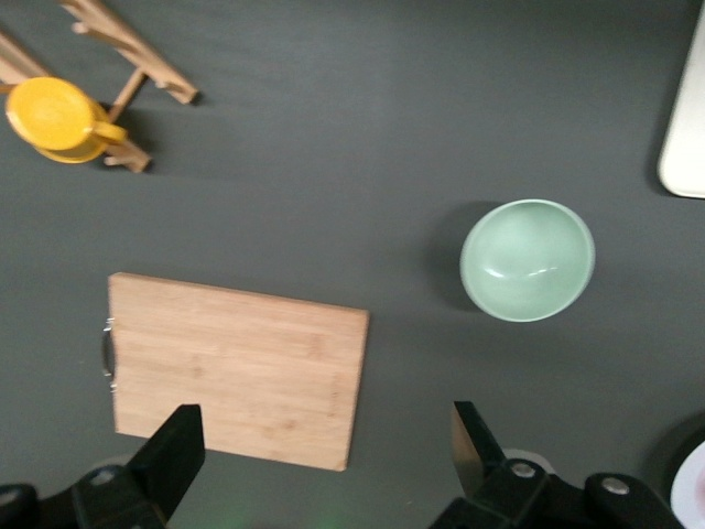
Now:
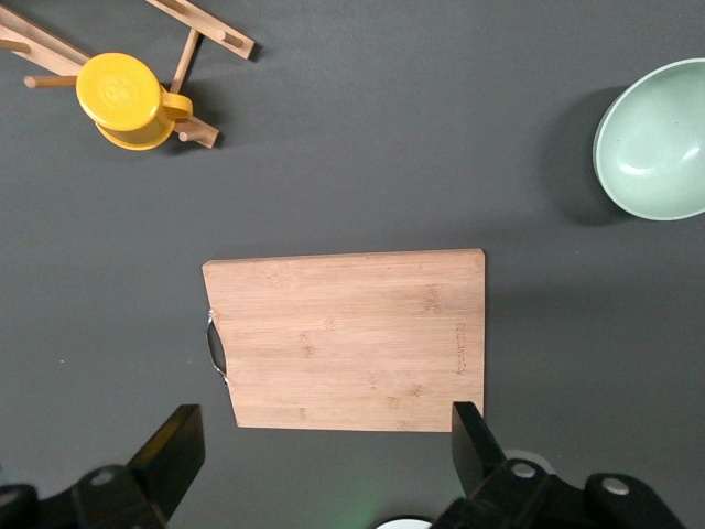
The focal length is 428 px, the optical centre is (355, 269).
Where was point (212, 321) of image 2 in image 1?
[110, 329]
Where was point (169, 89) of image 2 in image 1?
[107, 113]
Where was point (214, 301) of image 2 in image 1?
[115, 310]
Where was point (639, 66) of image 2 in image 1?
[512, 190]
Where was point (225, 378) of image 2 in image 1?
[112, 384]
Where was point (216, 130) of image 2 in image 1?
[147, 157]
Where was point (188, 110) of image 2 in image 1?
[120, 138]
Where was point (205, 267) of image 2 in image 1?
[112, 277]
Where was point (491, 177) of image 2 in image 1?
[384, 252]
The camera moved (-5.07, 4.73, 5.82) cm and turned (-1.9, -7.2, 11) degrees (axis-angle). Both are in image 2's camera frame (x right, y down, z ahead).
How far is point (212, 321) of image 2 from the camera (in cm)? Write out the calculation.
Same point in image 1: (110, 329)
Lens distortion: small
Without the rotation = (110, 329) rotated by (1.9, 7.2, -11) degrees = (191, 349)
Disparity in y = 349 - 321 = 28 px
Pixels from centre = 349 - 269 = 80 px
Depth = (focal length * move down - pixels from centre * move ahead) / disparity = (428 * 4.73 - 80 * 5.82) / 28 = (2024.44 - 465.6) / 28 = 1558.84 / 28 = 55.7 cm
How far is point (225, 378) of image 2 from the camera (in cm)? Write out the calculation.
Same point in image 1: (112, 384)
Lens distortion: small
Without the rotation = (112, 384) rotated by (1.9, 7.2, -11) degrees = (203, 399)
Disparity in x = 203 - 225 = -22 px
Pixels from centre = 203 - 355 = -152 px
Depth = (focal length * move right - pixels from centre * move ahead) / disparity = (428 * (-5.07) - (-152) * 5.82) / (-22) = (-2169.96 - (-884.64)) / (-22) = -1285.32 / (-22) = 58.4 cm
